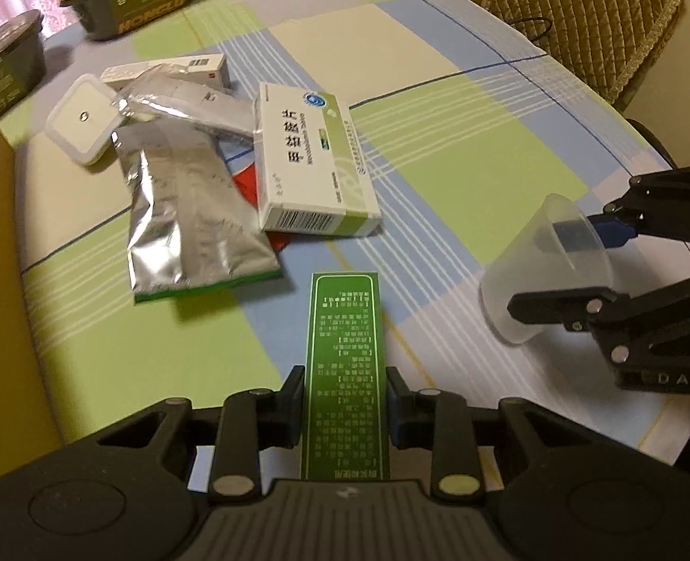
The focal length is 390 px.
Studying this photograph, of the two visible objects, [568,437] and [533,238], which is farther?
[533,238]

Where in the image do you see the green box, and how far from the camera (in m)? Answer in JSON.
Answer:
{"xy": [347, 366], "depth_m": 0.142}

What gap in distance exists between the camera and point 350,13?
0.380m

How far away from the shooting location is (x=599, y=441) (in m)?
0.064

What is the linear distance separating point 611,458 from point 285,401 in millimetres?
89

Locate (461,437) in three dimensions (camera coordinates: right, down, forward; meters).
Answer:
(0.026, 0.035, 0.078)

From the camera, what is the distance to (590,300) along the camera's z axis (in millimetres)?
139

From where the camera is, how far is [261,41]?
346 millimetres

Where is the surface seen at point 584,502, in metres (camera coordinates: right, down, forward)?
(0.040, 0.037, 0.047)

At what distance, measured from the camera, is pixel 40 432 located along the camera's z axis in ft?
0.519

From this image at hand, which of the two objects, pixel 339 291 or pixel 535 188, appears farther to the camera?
pixel 535 188

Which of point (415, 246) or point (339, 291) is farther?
point (415, 246)

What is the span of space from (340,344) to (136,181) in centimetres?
14.5

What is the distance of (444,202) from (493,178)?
0.053 meters

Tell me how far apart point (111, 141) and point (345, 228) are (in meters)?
0.210

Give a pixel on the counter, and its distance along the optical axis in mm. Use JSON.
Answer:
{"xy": [459, 169], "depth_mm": 282}

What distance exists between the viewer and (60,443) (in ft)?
0.571

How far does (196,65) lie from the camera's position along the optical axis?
0.878ft

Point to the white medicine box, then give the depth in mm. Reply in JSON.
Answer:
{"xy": [311, 159], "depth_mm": 230}

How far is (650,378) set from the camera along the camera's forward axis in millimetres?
101
